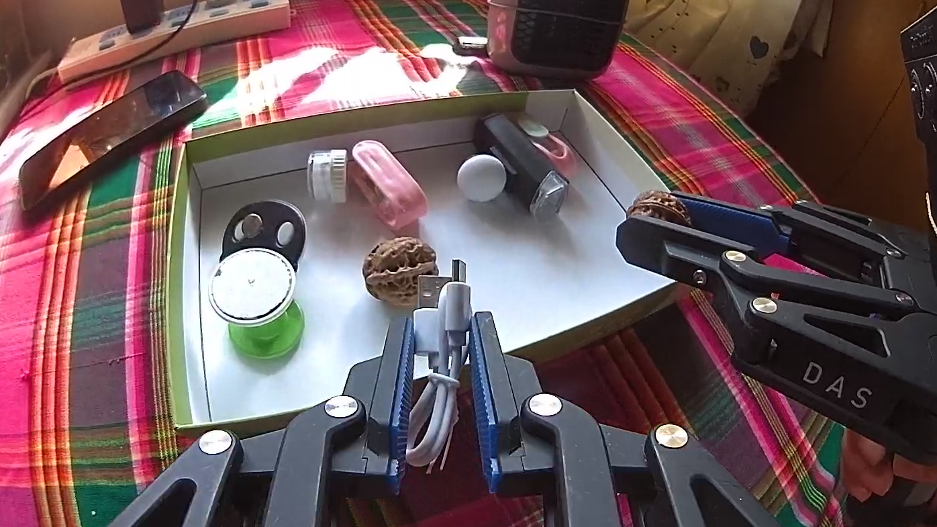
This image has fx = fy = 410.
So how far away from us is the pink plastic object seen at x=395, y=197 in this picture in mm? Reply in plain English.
Depth: 193 millimeters.
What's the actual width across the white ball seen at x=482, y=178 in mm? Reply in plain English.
Roughly 26 millimeters.
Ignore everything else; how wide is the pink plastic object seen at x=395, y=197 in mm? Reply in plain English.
It's about 23 millimeters across.
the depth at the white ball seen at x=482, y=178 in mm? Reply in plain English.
Roughly 214 millimeters.
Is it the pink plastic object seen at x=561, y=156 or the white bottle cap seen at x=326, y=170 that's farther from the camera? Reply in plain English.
The pink plastic object is more distant.
